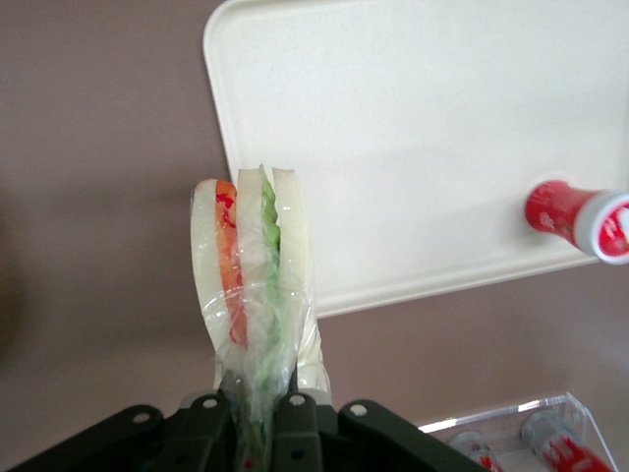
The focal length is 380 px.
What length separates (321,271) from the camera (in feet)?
1.169

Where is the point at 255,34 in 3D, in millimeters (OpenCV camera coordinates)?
(-47, -157, 289)

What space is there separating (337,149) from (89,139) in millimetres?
198

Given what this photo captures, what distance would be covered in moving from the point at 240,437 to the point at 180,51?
0.914ft

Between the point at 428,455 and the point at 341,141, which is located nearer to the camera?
the point at 428,455

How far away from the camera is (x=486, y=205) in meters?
0.359

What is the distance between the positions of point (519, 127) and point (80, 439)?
375 mm

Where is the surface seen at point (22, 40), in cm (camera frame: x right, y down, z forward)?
(-21.1, -14.3, 27.3)

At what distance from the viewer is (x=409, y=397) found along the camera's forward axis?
1.382 feet

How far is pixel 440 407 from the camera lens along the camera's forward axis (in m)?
0.432

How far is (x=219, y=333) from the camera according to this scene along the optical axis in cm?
13.3

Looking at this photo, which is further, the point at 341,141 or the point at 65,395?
the point at 65,395

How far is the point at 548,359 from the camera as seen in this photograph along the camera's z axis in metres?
0.431

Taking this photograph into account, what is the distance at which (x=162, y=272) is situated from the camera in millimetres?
340

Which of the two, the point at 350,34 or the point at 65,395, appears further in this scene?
the point at 65,395

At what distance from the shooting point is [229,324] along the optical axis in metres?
0.133

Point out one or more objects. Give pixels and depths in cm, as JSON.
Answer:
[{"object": "wrapped sandwich", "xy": [256, 265], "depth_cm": 14.2}, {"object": "tray", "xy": [423, 129], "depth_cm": 32.9}, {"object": "red bottle", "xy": [581, 219], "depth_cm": 30.0}]

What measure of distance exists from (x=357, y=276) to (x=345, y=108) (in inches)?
6.00
